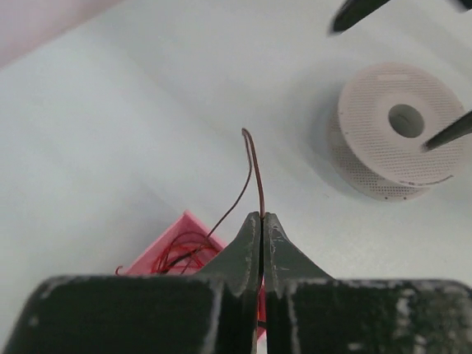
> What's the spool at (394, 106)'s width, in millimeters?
186 millimeters.
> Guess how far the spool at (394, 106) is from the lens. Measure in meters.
0.458 meters.
